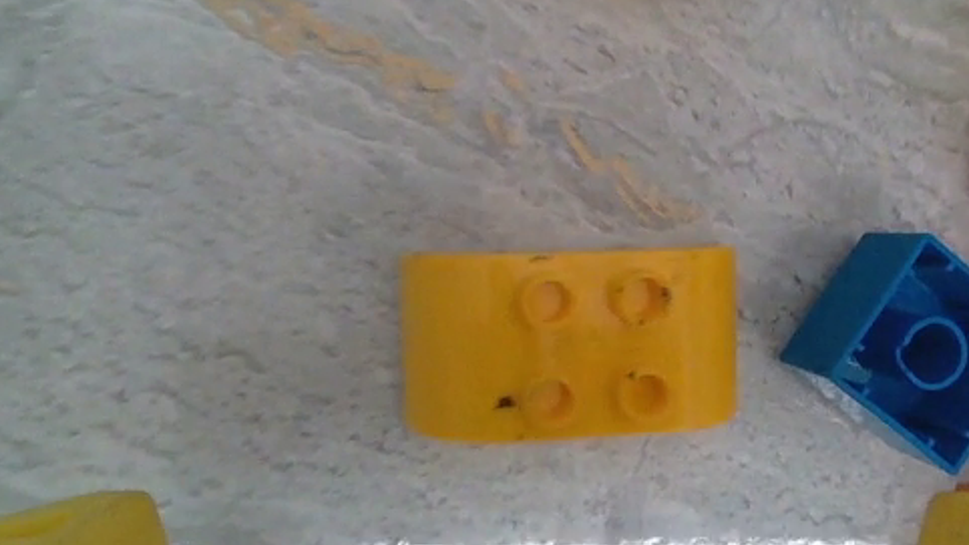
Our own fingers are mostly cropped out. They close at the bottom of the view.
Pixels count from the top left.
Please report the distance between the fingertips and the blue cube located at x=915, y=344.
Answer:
9.1 cm
